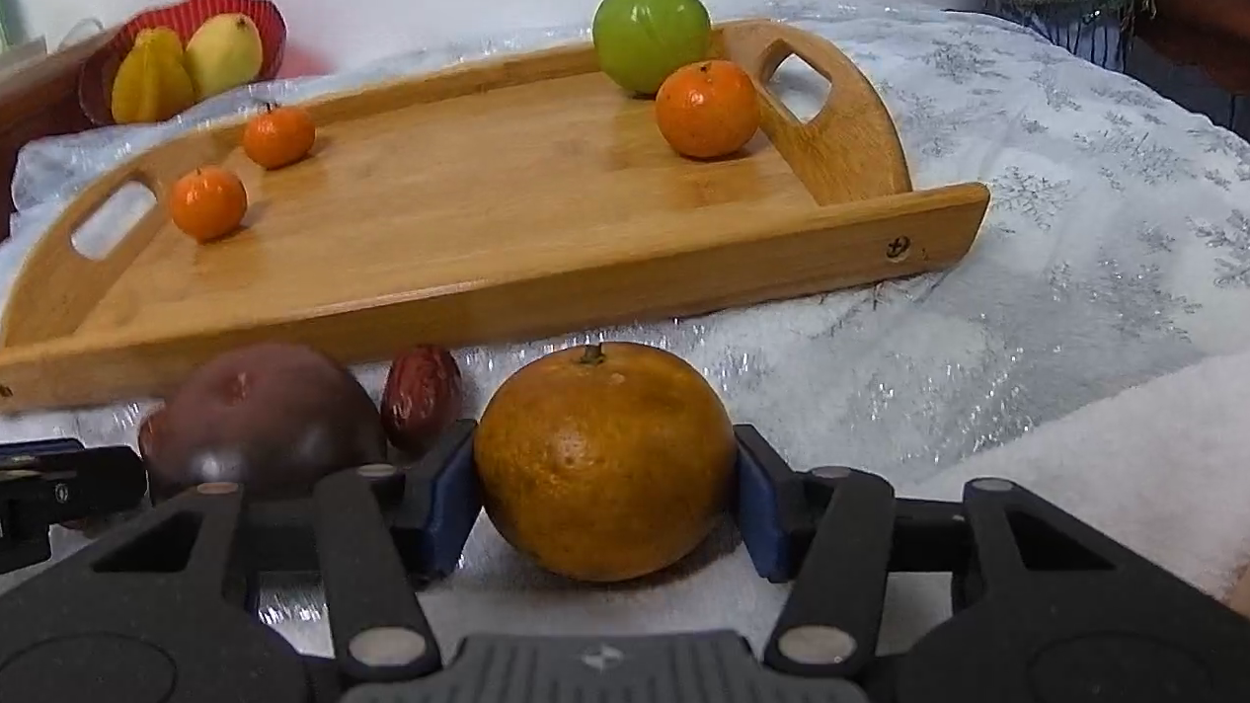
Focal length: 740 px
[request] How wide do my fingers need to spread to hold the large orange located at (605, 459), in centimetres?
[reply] 4.4 centimetres.
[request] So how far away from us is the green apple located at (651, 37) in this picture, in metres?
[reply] 0.341 metres.
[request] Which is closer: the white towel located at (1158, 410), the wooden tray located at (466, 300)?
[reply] The white towel.
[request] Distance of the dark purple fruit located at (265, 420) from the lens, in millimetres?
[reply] 153 millimetres.
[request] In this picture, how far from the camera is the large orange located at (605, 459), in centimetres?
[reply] 11.2 centimetres.
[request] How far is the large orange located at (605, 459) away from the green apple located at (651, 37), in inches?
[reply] 10.6 inches.
